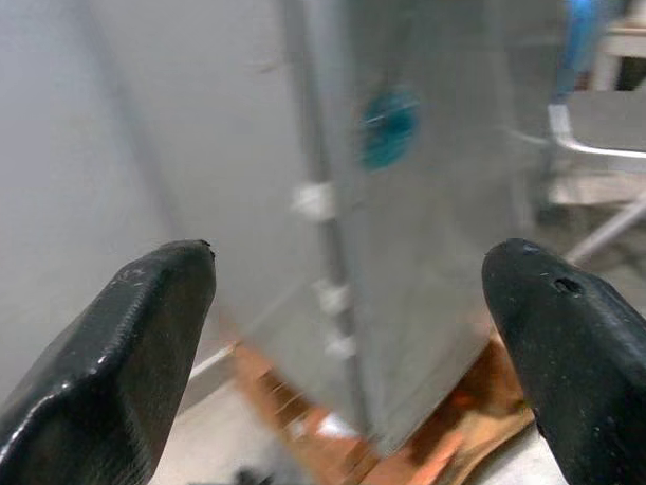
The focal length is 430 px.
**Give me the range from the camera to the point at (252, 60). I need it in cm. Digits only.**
38.7

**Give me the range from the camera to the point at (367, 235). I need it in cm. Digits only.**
40.5

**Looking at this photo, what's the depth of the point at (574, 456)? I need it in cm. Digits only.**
7.0

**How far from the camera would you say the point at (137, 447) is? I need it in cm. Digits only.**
6.5

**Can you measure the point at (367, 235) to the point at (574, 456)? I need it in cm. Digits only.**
33.8

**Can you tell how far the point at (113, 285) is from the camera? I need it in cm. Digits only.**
7.1

